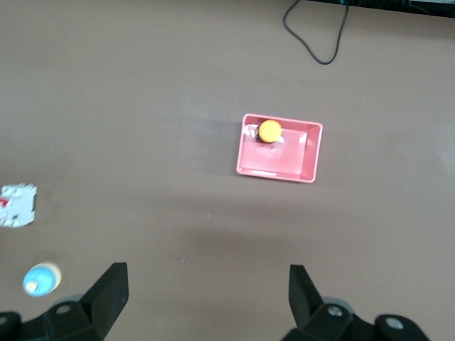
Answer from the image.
How far am I from the button at (x=269, y=131), measured at the fingertips? Reply in plain English. Around 36.1cm, I'd say.
Ignoring left-right and up-down, how far ahead of the fingers along the tool axis is the bin at (x=295, y=153)? Reply in plain English. Roughly 41.2cm ahead of the tips.
how to center the jaws on the bin at (x=295, y=153)? left or right, up or down, how much
Reply in plain English. Move 15.1cm right and 5.1cm up to align with the bin at (x=295, y=153).
